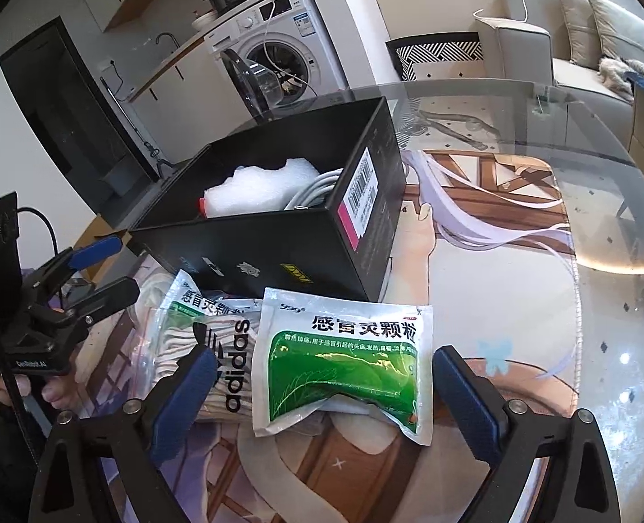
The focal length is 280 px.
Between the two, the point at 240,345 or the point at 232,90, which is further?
the point at 232,90

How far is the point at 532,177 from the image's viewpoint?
0.538ft

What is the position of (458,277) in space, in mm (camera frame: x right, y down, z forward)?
(75, 8, 140)

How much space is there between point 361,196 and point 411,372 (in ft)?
0.260

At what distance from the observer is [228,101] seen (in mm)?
1440

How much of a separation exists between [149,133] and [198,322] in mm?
2559

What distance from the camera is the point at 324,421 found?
0.116 metres

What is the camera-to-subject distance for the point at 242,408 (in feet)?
0.367

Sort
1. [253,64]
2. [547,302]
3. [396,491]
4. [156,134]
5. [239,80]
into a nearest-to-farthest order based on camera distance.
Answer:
[396,491], [547,302], [253,64], [239,80], [156,134]

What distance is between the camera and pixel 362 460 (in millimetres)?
97

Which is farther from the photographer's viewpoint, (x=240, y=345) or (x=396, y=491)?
(x=240, y=345)

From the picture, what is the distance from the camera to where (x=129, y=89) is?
1.576 metres

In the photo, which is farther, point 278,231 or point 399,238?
point 399,238

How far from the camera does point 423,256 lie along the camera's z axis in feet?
0.517

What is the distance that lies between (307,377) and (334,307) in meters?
0.035

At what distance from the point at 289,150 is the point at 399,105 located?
0.289 m

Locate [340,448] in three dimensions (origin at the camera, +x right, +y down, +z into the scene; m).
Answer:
(0.008, 0.084, 0.104)

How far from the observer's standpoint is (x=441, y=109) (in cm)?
33.7

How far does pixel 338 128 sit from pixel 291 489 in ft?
0.727

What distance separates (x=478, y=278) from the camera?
5.29 inches

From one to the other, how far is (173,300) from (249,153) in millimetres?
143

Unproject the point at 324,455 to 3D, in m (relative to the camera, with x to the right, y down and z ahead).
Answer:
(0.001, 0.088, 0.104)

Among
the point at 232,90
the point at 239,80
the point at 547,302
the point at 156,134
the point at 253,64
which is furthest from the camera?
the point at 156,134
